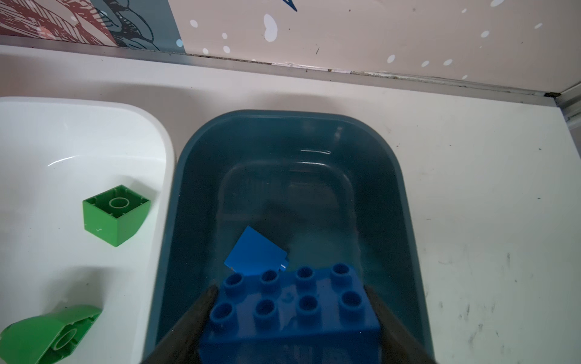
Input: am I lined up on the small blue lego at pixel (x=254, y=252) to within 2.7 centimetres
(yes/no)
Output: no
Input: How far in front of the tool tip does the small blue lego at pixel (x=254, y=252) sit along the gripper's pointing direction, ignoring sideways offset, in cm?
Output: 5.5 centimetres
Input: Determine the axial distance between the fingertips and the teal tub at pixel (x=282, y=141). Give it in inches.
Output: 4.6 inches
